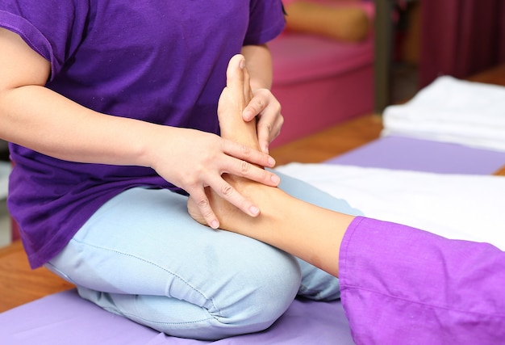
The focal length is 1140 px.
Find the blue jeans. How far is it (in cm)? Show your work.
Location: (186, 267)
Endpoints: (51, 260), (336, 282)
Size in the image = √((336 − 51)² + (282 − 260)²) = 286 px
True size ≈ 40.0 cm
Depth = focal length × true size / size in the image = 1140 × 40.0 / 286 = 159.4 cm
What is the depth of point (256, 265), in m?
1.560
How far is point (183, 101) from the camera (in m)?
1.698
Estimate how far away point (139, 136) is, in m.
1.534
